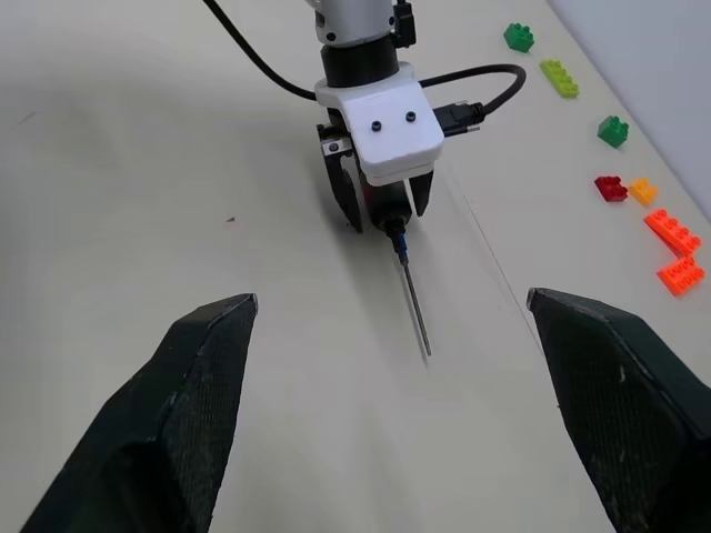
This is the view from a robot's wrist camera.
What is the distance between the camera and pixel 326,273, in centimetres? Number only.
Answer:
32.5
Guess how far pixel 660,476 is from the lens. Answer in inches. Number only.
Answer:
2.4
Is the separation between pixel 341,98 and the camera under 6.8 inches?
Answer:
No.
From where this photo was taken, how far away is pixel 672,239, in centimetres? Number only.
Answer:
51.3
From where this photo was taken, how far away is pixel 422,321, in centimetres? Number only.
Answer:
33.3
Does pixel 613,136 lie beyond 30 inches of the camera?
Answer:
No.
